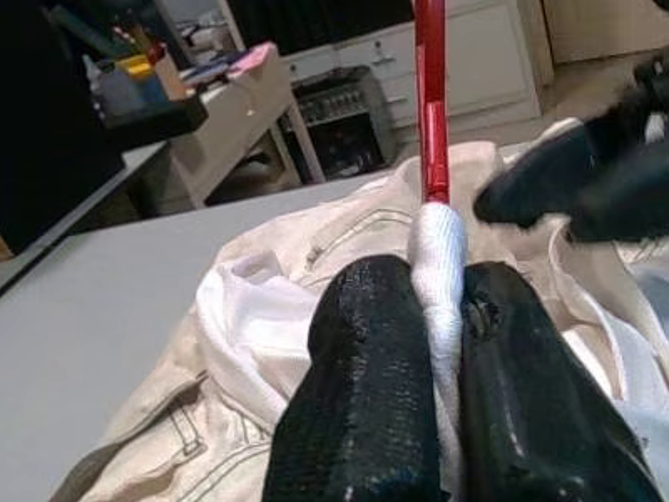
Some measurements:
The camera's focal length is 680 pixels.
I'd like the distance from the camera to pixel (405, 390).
Roughly 6 cm.
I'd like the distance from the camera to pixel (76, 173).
Roughly 99 cm.
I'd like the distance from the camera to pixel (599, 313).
Roughly 23 cm.
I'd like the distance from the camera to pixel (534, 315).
Roughly 8 cm.
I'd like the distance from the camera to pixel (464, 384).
Roughly 7 cm.
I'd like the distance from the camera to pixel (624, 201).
Roughly 22 cm.
